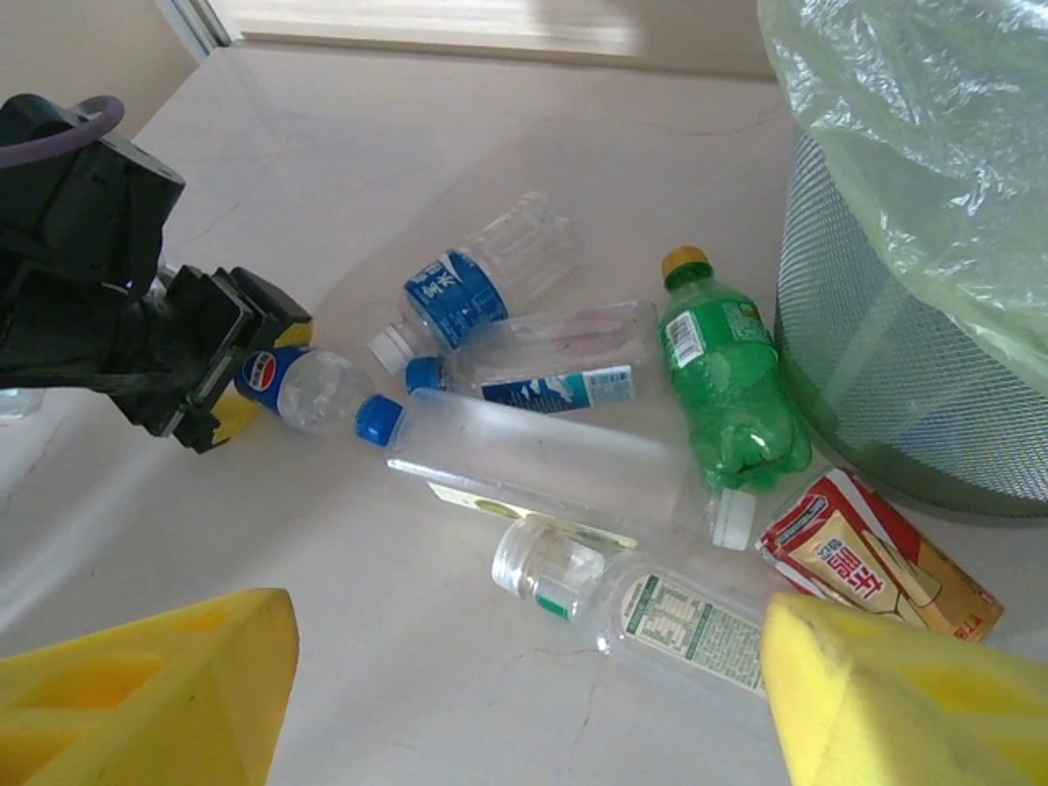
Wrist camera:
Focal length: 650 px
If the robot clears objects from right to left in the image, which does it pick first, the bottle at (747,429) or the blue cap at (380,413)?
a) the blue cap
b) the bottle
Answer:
b
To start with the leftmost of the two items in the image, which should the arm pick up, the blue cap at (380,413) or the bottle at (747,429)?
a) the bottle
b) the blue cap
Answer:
b
